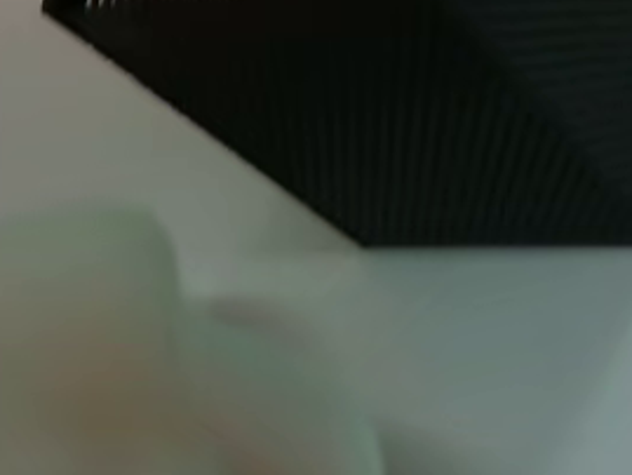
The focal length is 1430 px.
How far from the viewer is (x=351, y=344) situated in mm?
313

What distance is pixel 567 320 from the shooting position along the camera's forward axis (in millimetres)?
288

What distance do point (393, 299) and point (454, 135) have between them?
0.232 feet

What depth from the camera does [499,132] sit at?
0.24 meters

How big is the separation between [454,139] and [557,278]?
0.06 m

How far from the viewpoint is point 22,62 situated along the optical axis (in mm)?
409

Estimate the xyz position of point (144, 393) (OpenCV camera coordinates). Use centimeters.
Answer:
(-3.7, 3.4, 30.7)

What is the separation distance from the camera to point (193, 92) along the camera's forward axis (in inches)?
9.95

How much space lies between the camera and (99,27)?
0.23 m

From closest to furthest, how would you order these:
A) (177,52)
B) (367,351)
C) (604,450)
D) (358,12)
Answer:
(358,12) → (177,52) → (604,450) → (367,351)

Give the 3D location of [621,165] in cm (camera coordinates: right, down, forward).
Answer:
(5.6, -1.3, 26.3)

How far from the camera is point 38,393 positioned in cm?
32.4

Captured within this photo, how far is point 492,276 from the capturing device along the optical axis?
0.30m

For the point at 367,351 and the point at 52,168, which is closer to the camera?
the point at 367,351

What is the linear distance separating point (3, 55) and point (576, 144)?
0.22 metres

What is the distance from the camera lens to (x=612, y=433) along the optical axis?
0.27 m

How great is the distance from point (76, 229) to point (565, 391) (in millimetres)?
104

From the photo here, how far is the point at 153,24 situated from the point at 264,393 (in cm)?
7.2

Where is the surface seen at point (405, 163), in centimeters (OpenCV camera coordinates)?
(1.7, -1.4, 26.6)

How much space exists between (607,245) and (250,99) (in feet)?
0.28

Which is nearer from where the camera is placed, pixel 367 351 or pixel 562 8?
pixel 562 8

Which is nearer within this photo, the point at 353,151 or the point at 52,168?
the point at 353,151

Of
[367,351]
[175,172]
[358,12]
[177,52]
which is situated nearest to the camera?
[358,12]
